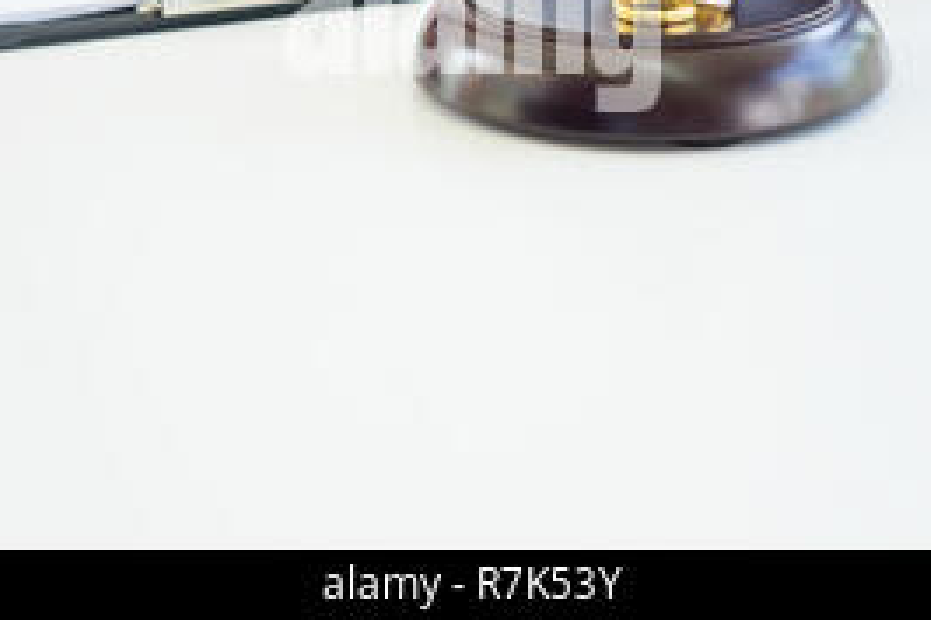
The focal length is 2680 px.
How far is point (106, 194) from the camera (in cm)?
65.6
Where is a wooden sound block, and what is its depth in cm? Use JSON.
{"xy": [649, 75], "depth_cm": 67.1}
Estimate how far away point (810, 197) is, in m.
0.653
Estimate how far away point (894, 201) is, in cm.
65.1
